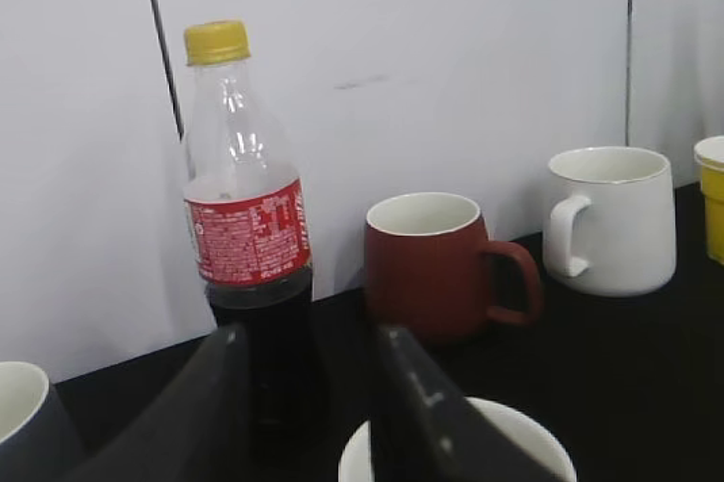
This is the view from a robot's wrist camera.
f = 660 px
What is the forward (approach-axis) distance from the jaw tips to the cola bottle at (252,247)?
A: 8.7 cm B: 39.8 cm C: 4.1 cm D: 18.6 cm
D
is the black cup at (4,481) left of the jaws
A: No B: Yes
B
In which direction and by how much should the end effector translate sideways to align with the cola bottle at (252,247)?
A: right 2.2 cm B: left 2.2 cm
B
How much more must the gripper move forward for its fingers to be level with the black cup at (4,481)?
A: 2.6 cm B: 1.2 cm C: 5.5 cm D: 11.7 cm
D
Along the gripper frame's vertical axis, how far is the black cup at (4,481) from where the gripper points?
A: up 13.9 cm B: down 13.9 cm
B
